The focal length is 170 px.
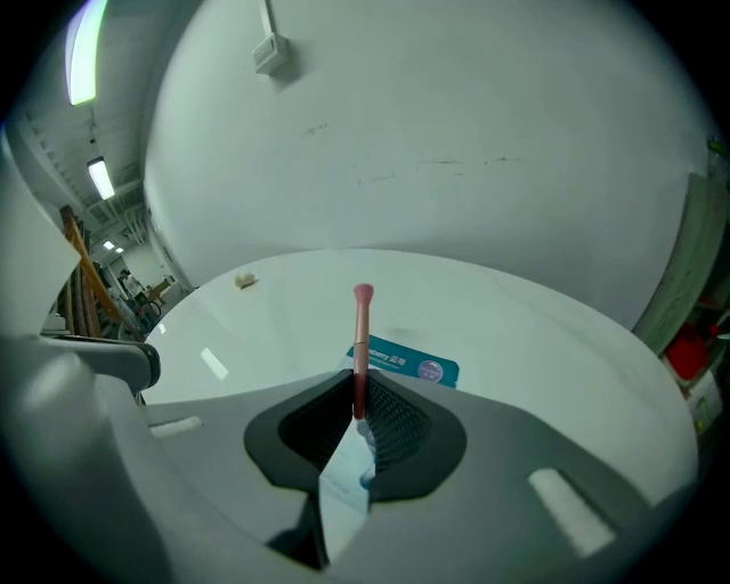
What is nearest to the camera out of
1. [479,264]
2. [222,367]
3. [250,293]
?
[222,367]

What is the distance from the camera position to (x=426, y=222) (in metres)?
0.340

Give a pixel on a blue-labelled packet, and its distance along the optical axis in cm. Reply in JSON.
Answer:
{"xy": [405, 364], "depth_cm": 15.7}

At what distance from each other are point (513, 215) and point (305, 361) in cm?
42.5

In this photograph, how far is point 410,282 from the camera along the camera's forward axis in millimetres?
275

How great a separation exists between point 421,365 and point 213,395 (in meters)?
0.255

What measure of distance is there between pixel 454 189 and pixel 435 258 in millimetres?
139

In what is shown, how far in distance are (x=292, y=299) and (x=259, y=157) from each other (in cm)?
46.0

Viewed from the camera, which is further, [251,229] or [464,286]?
[251,229]

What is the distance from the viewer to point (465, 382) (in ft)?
0.426

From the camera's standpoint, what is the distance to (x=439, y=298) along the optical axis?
0.752 ft

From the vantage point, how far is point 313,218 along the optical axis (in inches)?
17.99

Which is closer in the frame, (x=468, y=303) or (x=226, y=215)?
(x=468, y=303)

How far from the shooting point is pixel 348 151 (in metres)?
0.314

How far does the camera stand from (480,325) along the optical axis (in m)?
0.175

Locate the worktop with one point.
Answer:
[548,343]

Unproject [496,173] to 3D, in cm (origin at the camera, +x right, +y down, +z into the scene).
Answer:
(24.3, -20.6, 22.6)

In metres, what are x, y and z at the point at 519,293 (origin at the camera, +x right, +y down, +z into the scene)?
(0.227, 0.006, 0.195)

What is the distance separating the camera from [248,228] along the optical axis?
614mm
